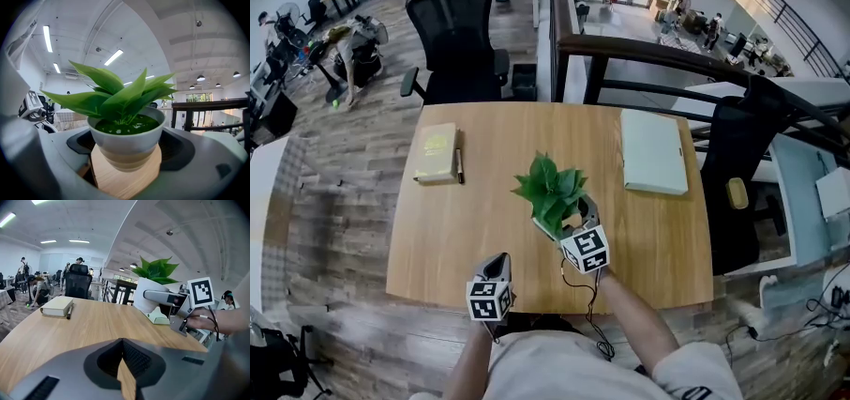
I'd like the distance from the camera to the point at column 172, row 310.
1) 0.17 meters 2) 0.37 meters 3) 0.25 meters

1

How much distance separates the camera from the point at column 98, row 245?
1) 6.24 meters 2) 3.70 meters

2

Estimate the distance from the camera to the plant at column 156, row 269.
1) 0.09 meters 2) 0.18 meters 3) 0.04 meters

2

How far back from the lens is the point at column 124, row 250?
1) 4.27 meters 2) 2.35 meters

1

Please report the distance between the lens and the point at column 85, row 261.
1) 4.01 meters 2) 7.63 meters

1

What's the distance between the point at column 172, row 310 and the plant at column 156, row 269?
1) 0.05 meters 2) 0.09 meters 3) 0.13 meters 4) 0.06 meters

3

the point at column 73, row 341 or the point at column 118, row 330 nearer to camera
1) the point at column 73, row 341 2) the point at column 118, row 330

1

